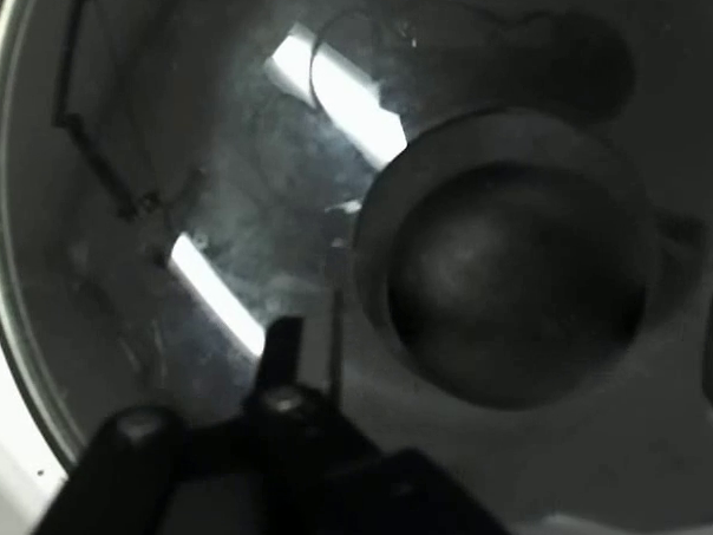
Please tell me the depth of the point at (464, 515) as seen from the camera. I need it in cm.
The point at (464, 515) sits about 9.4 centimeters away.
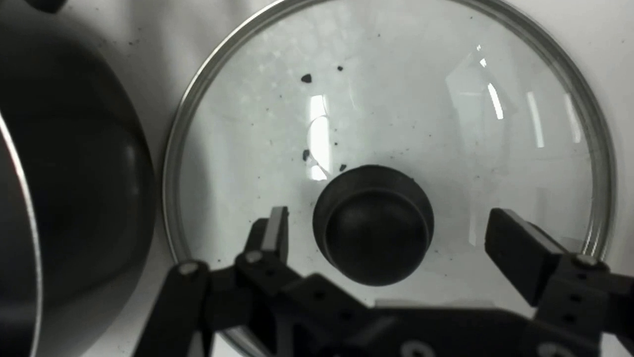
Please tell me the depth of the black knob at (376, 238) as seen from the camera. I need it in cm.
The black knob at (376, 238) sits about 16.1 centimeters away.
